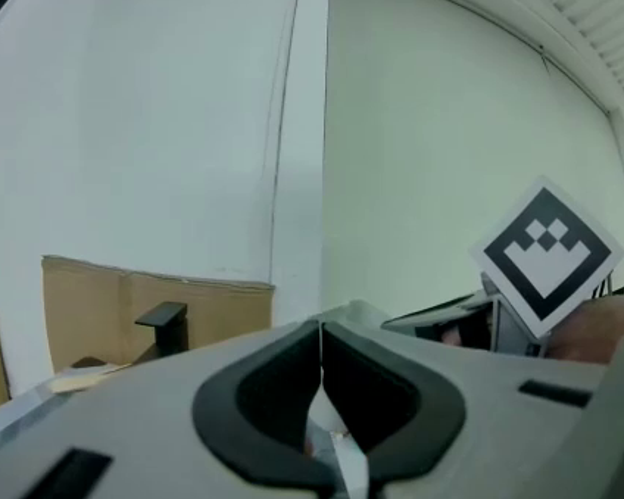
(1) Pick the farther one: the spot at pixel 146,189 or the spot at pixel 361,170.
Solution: Probably the spot at pixel 361,170.
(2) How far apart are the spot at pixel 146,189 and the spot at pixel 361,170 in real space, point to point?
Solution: About 622 millimetres, straight-line.
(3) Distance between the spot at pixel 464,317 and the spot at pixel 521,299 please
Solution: Straight line: 45 millimetres.
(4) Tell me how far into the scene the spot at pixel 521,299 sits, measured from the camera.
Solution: Roughly 92 millimetres from the viewpoint.
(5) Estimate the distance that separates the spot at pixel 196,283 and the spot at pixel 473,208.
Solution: They're about 961 millimetres apart.
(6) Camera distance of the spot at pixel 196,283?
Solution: Roughly 415 millimetres.
